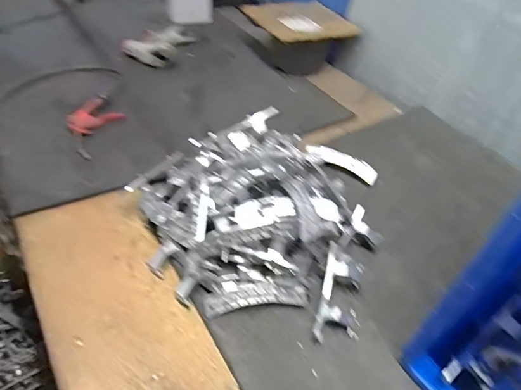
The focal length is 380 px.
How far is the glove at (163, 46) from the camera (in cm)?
115.5
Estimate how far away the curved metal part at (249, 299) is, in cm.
57.1
